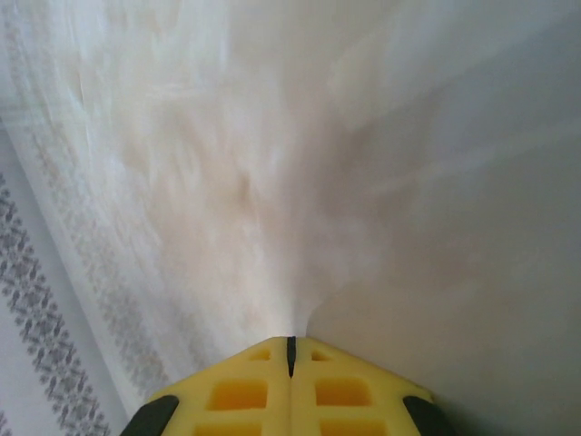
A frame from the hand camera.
Distance of the spot at pixel x=356, y=267 from the lens (mm)? Format: JSON
Answer:
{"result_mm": 69}
Is the spot at pixel x=232, y=20 less than 170 millimetres away from where the picture was taken? Format: JSON
Answer:
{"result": true}
Quick one: the spot at pixel x=235, y=389 nearer the lens than the spot at pixel x=83, y=94? Format: JSON
Answer:
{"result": true}
Camera-to-spot at pixel x=103, y=315 range (mm)? Format: JSON
Answer:
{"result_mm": 442}
Depth check: which is nearer the camera, the spot at pixel x=64, y=384 or the spot at pixel x=255, y=87? Format: JSON
Answer:
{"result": "spot at pixel x=255, y=87"}
Estimate, in the real 3D scene, the distance from the spot at pixel x=64, y=384 to the spot at pixel x=103, y=315. Give it in mm. Format: JSON
Answer:
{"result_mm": 368}
